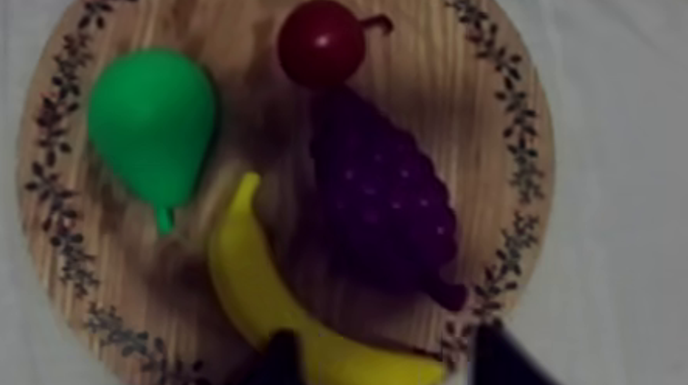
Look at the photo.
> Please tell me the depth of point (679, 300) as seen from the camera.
36 centimetres.
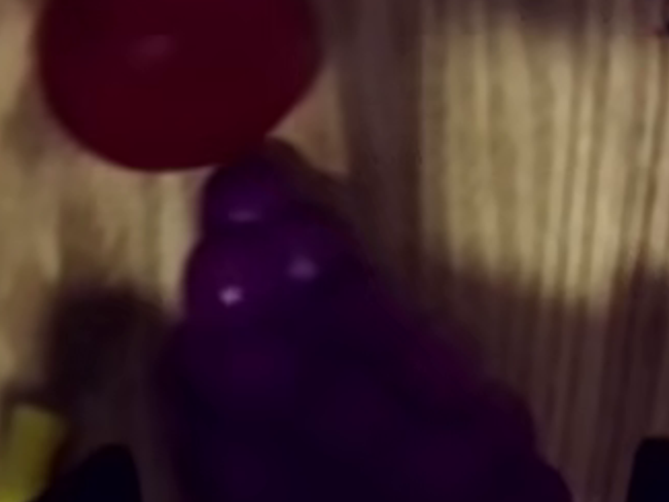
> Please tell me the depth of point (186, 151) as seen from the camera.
12 centimetres.
